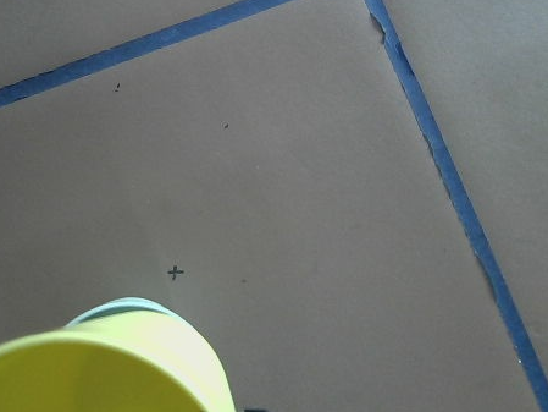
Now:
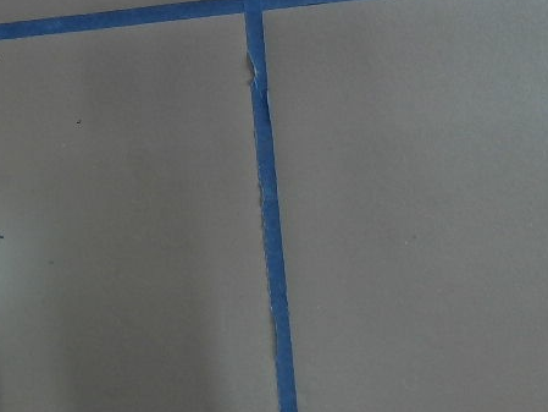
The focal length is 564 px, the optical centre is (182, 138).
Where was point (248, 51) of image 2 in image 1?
[370, 12]
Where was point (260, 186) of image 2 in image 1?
[425, 137]
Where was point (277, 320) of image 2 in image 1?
[484, 263]
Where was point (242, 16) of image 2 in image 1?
out of view
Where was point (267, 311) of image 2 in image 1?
[472, 256]
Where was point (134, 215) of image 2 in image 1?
[314, 204]
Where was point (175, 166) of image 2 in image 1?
[338, 142]
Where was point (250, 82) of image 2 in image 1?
[382, 41]
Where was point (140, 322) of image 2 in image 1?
[355, 311]
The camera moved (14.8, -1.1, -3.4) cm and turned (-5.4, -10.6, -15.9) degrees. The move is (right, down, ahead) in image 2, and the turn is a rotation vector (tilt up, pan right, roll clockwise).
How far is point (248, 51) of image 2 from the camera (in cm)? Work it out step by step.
Same point in image 1: (370, 12)
Lens distortion: small
With the camera's turn undone = (370, 12) rotated by (5.4, 10.6, 15.9) degrees = (539, 20)
Disparity in x = 539 − 248 = 291 px
Pixels from centre = 539 − 182 = 357 px
Depth = (focal length × move right − pixels from centre × move ahead) ÷ disparity = (564 × 14.8 − 357 × (-3.4)) ÷ 291 = (8347.2 − (-1213.8)) ÷ 291 = 9561 ÷ 291 = 32.9 cm
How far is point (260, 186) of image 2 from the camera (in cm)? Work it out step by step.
Same point in image 1: (425, 137)
Lens distortion: small
With the camera's turn undone = (425, 137) rotated by (5.4, 10.6, 15.9) degrees = (557, 171)
Disparity in x = 557 − 260 = 297 px
Pixels from centre = 557 − 182 = 375 px
Depth = (focal length × move right − pixels from centre × move ahead) ÷ disparity = (564 × 14.8 − 375 × (-3.4)) ÷ 297 = (8347.2 − (-1275)) ÷ 297 = 9622.2 ÷ 297 = 32.4 cm
